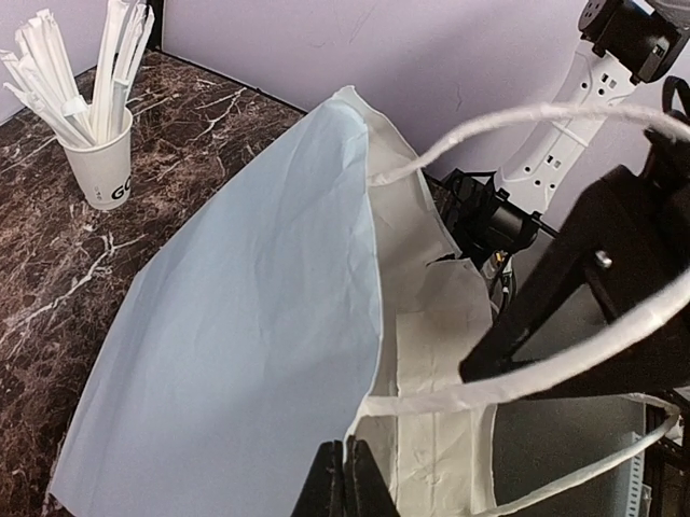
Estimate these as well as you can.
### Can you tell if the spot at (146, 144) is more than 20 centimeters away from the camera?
Yep.

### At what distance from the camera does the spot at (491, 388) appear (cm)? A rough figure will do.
~11 centimeters.

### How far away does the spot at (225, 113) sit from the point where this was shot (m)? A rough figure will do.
~0.56 meters.

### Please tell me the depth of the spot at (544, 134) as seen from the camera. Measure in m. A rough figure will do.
~0.32 meters.

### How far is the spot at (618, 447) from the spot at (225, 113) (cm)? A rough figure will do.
~83 centimeters.

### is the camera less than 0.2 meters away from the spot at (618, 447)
Nope.

